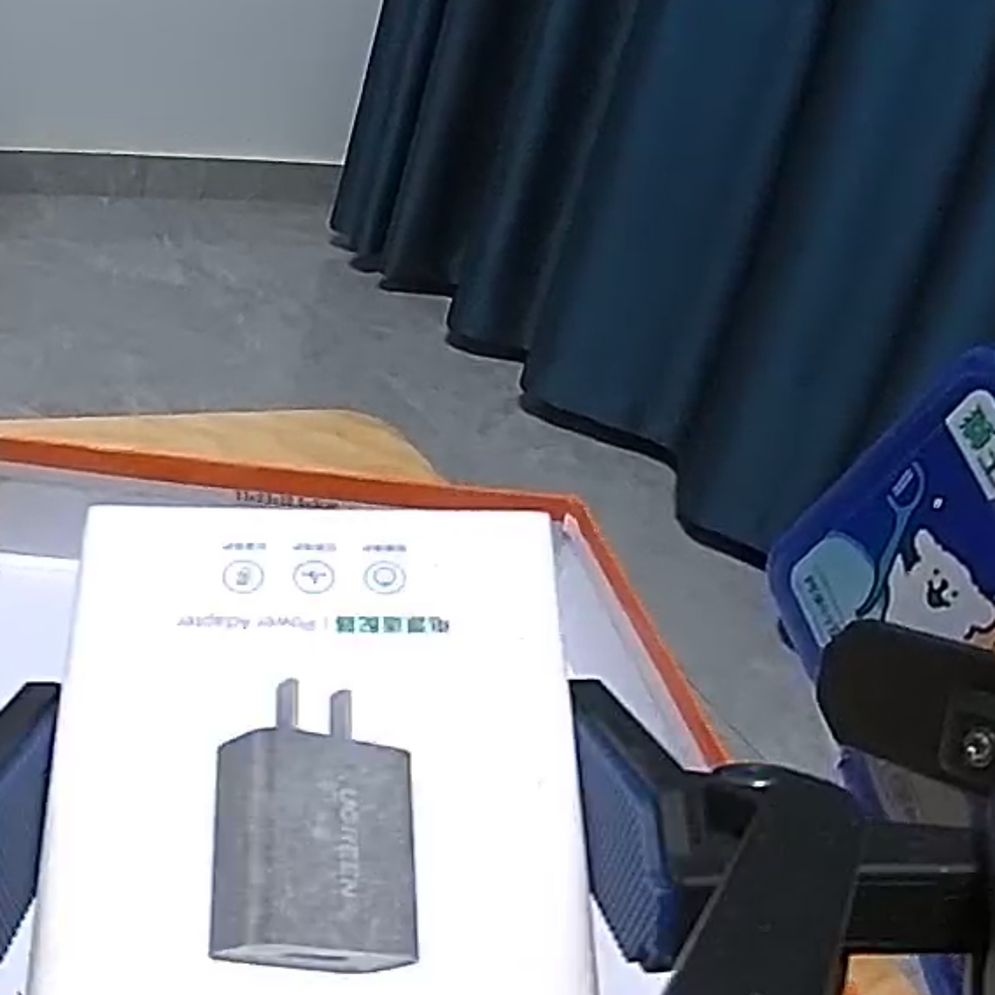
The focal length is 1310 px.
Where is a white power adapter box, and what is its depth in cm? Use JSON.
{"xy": [316, 804], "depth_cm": 12.0}
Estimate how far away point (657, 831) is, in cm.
10.8
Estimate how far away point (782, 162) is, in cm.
134.6
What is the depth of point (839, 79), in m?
1.228
